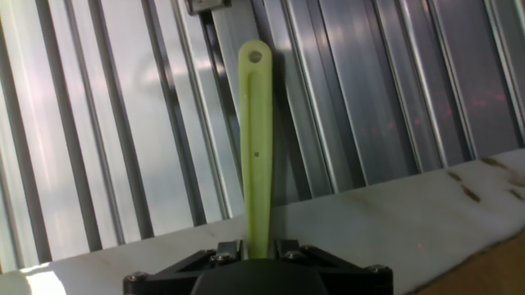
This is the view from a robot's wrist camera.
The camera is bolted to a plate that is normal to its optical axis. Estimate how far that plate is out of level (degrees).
4 deg.
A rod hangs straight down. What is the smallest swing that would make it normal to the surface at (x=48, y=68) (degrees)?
0 deg.
